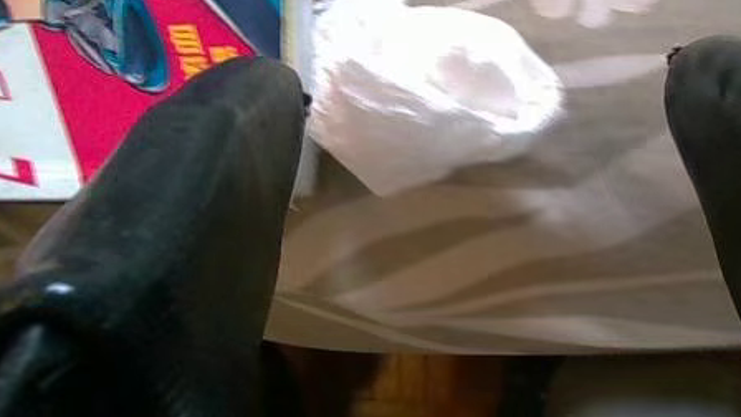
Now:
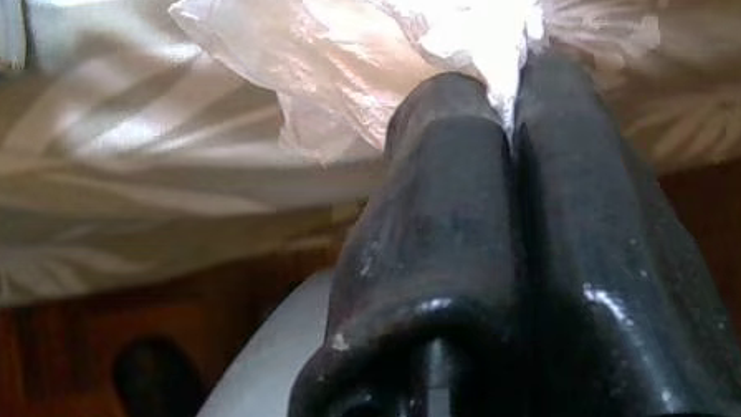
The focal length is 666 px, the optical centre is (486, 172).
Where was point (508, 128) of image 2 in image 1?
moved
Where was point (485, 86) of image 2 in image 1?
moved
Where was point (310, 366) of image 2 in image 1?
on the gripper
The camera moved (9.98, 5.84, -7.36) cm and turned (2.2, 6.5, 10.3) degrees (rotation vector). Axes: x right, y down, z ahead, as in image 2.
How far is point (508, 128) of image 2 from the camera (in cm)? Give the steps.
Match in image 1: it moved, so can't triangulate
Depth ≈ 7.6 cm
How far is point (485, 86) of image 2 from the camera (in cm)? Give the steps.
Match in image 1: it moved, so can't triangulate
Depth ≈ 8.4 cm
